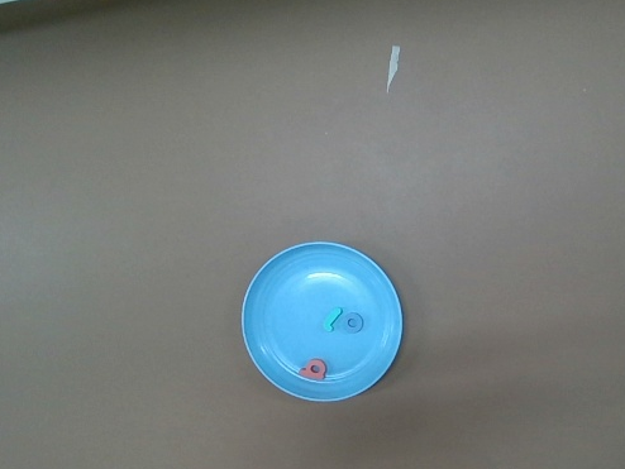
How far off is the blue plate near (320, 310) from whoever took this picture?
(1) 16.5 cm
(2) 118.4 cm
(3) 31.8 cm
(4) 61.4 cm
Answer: 4
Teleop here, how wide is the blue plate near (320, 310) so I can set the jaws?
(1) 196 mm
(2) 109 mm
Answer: 1
